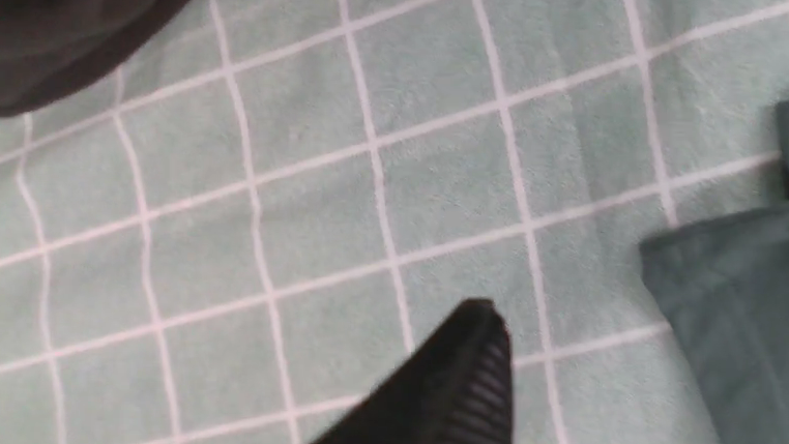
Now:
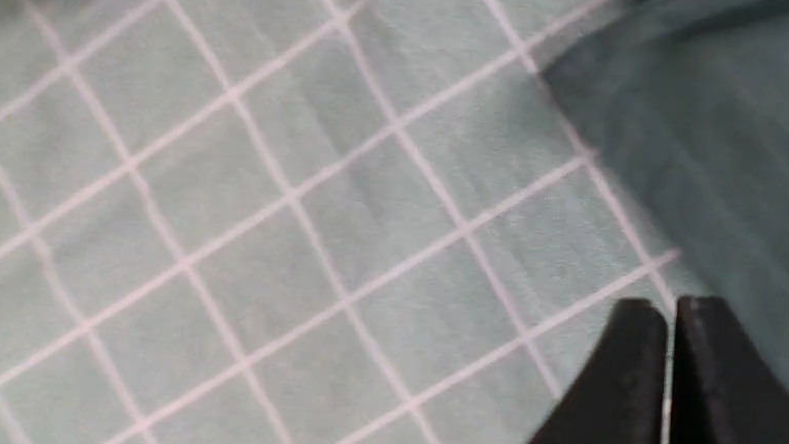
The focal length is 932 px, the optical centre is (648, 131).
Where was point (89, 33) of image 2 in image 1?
[379, 0]
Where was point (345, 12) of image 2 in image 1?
[649, 51]
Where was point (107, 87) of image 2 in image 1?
[378, 59]
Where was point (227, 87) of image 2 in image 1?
[500, 95]
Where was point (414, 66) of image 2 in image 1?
[710, 133]
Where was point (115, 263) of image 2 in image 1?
[326, 242]
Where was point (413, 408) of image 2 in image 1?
out of view
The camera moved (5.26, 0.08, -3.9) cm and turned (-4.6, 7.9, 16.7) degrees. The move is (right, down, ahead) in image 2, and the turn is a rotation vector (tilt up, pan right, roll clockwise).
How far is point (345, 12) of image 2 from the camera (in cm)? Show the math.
In image 1: (649, 51)
Lens distortion: small
With the camera's turn undone = (649, 51) rotated by (4.6, -7.9, -16.7) degrees = (486, -3)
Disparity in x = 486 - 345 = 141 px
Pixels from centre = 486 - 648 = -162 px
Depth = (focal length * move right - pixels from centre * move ahead) / disparity = (932 * 5.26 - (-162) * (-3.9)) / 141 = (4902.32 - 631.8) / 141 = 4270.52 / 141 = 30.3 cm
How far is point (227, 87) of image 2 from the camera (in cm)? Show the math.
In image 1: (500, 95)
Lens distortion: small
With the camera's turn undone = (500, 95) rotated by (4.6, -7.9, -16.7) degrees = (350, 83)
Disparity in x = 350 - 227 = 123 px
Pixels from centre = 350 - 648 = -298 px
Depth = (focal length * move right - pixels from centre * move ahead) / disparity = (932 * 5.26 - (-298) * (-3.9)) / 123 = (4902.32 - 1162.2) / 123 = 3740.12 / 123 = 30.4 cm
